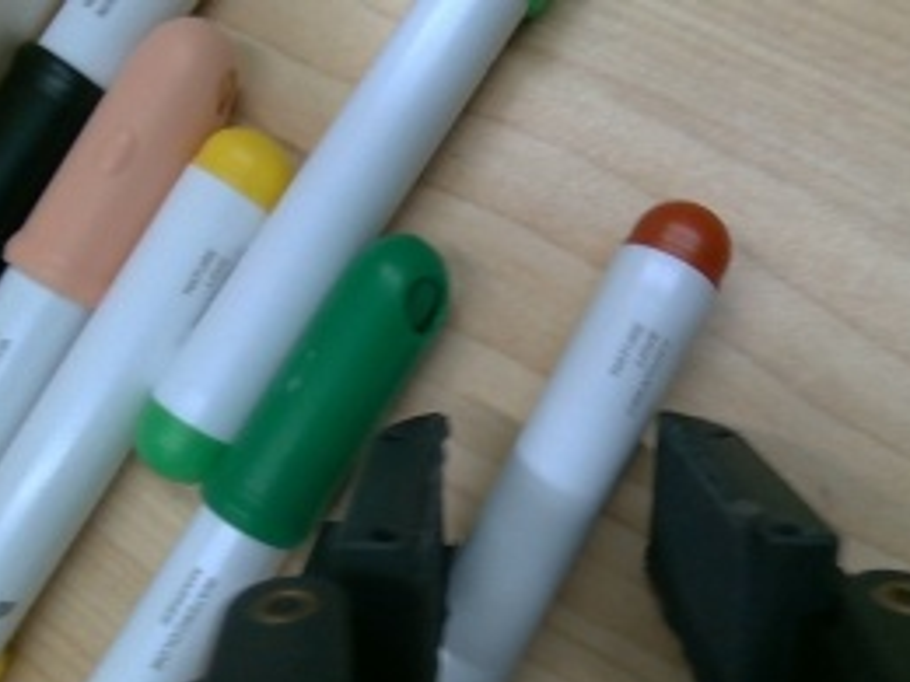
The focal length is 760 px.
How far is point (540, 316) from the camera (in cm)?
11.7
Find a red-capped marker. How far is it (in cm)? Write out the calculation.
Pixel: (586, 421)
Edge pixels: (492, 499), (579, 545)
Size in pixels = sqrt((579 - 492)^2 + (545 - 499)^2) = 98 px
Actual size ≈ 1.3 cm
Depth = focal length * actual size / size in pixels = 760 * 1.3 / 98 = 10.1 cm
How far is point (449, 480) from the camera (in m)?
0.116
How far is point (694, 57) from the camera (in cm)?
11.8
